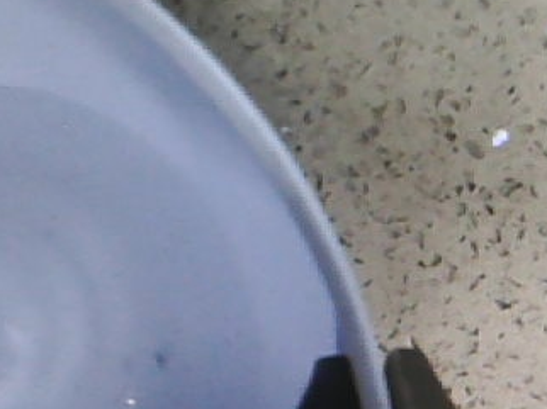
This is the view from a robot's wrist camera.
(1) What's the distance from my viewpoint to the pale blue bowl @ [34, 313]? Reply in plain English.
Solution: The estimated depth of the pale blue bowl @ [34, 313] from the camera is 15.9 cm.
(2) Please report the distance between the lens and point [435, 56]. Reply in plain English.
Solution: The distance from the camera to point [435, 56] is 16.2 cm.
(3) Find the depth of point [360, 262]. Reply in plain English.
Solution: In camera coordinates, point [360, 262] has a depth of 16.7 cm.
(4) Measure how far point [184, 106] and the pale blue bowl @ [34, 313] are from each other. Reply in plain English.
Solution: Point [184, 106] and the pale blue bowl @ [34, 313] are 4.9 cm apart.
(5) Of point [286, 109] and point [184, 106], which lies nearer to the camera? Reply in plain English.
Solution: For point [286, 109] versus point [184, 106], closer to the camera is point [184, 106].
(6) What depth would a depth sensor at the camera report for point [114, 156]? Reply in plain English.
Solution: The image puts point [114, 156] at a depth of 15.0 cm.
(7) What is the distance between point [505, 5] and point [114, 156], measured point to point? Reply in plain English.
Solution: The straight-line distance between point [505, 5] and point [114, 156] is 8.0 cm.
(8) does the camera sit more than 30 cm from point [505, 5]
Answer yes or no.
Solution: No
